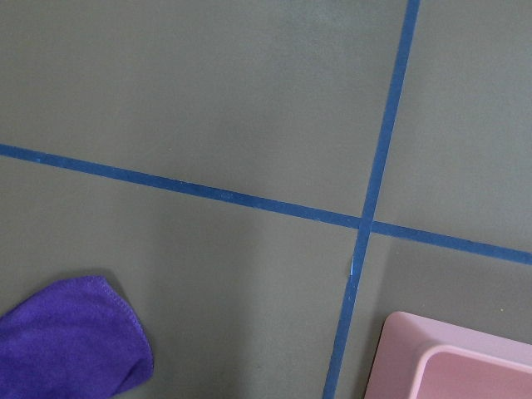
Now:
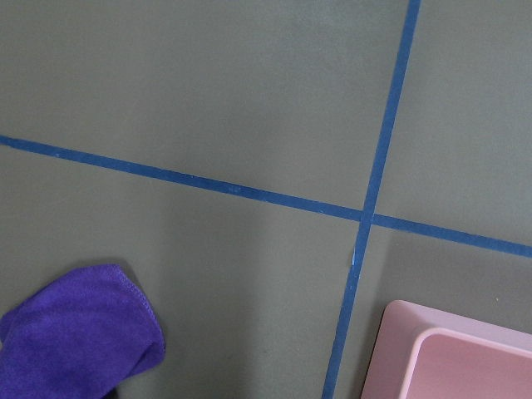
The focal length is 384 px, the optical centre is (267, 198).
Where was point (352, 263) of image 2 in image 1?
[351, 273]
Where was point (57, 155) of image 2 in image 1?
[39, 160]
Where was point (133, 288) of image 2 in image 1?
[119, 301]
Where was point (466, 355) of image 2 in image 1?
[470, 368]
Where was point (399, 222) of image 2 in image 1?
[399, 229]
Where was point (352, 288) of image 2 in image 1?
[351, 299]
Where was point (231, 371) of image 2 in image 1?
[224, 387]
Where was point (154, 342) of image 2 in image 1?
[141, 358]
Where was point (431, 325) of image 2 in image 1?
[437, 342]
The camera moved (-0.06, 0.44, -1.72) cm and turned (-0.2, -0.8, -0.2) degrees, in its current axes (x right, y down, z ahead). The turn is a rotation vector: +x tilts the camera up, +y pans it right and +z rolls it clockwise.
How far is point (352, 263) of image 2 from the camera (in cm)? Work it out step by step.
Match in image 1: (351, 273)
Lens distortion: small
With the camera's turn undone = (351, 273) rotated by (0.2, 0.8, 0.2) degrees = (356, 272)
Parallax in y = 272 - 263 = 9 px, too small to triangulate
Depth by eye ≈ 34.2 cm
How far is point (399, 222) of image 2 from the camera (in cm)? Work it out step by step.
Match in image 1: (399, 229)
Lens distortion: small
With the camera's turn undone = (399, 229) rotated by (0.2, 0.8, 0.2) degrees = (405, 228)
Parallax in x = 405 - 399 = 6 px, too small to triangulate
Depth by eye ≈ 34.0 cm
